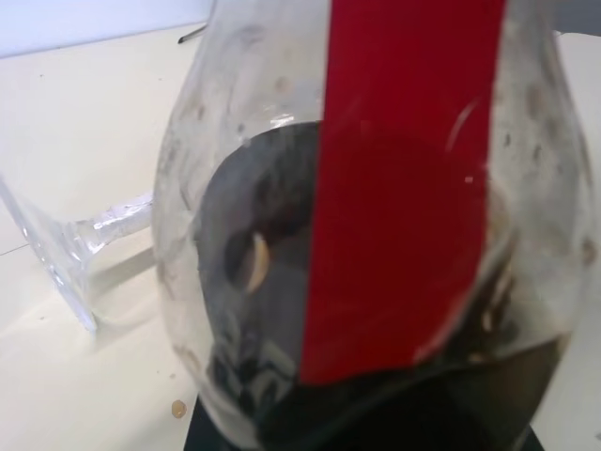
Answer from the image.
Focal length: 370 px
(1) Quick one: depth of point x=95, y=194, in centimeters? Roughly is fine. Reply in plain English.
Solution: 23 cm.
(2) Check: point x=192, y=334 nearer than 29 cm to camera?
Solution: Yes.
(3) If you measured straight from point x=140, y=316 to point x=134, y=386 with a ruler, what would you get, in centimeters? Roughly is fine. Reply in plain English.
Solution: Just about 3 cm.
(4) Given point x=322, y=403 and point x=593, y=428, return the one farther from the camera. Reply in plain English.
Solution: Point x=593, y=428.
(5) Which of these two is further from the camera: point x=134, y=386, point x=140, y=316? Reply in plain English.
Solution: The farther one is point x=140, y=316.
